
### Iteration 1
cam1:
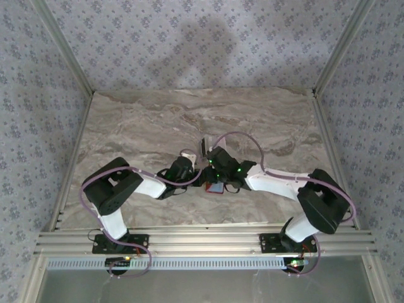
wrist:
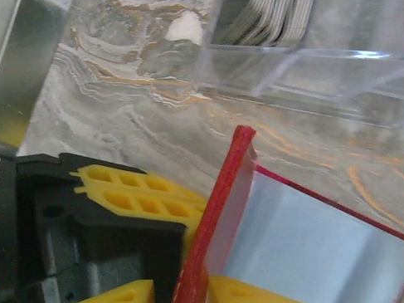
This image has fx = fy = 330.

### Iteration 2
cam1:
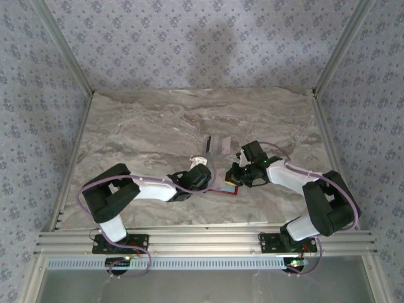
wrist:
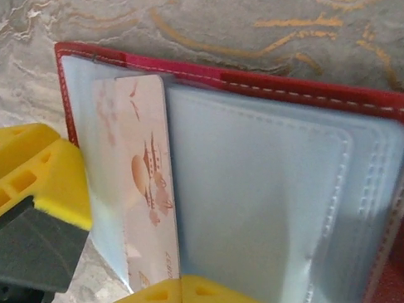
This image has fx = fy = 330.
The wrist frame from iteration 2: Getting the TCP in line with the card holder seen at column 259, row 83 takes 0.02 m right and 0.06 m up.
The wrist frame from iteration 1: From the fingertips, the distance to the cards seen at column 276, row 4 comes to 0.09 m.
